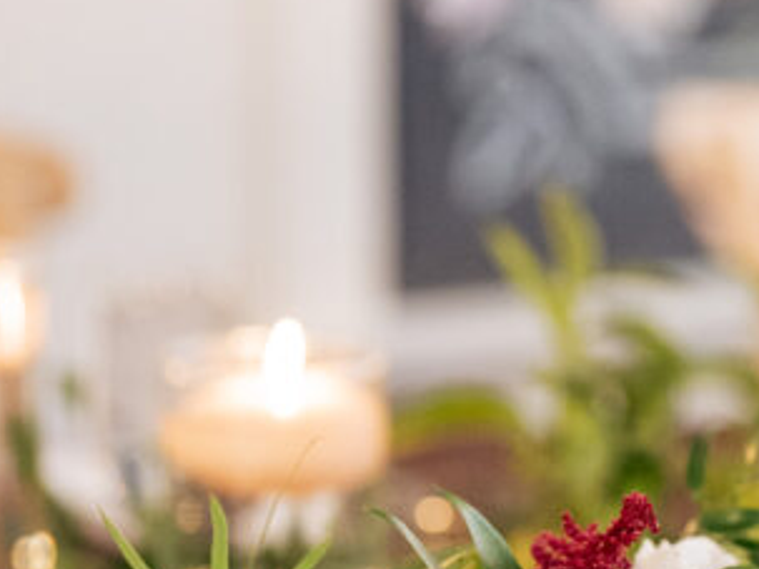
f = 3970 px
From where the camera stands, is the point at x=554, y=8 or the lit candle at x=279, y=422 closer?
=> The lit candle at x=279, y=422 is closest.
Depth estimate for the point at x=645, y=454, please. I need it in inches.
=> The depth is 65.9 in.
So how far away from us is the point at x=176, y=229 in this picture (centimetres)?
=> Approximately 307.3 cm.
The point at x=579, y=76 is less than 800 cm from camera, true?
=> Yes
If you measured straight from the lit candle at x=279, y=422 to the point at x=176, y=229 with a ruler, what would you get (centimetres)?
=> Approximately 168.1 cm.
